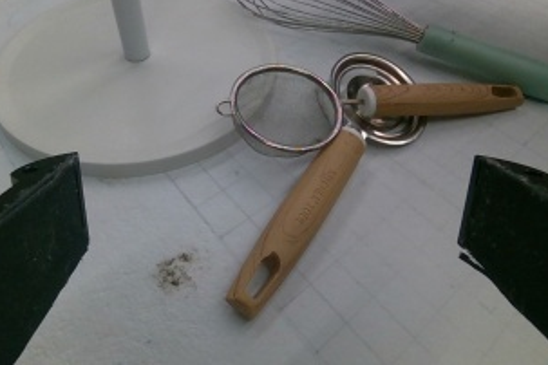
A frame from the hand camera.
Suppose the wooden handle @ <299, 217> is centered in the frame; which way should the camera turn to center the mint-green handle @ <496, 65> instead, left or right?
right

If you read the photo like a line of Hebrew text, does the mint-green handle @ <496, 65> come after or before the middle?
before

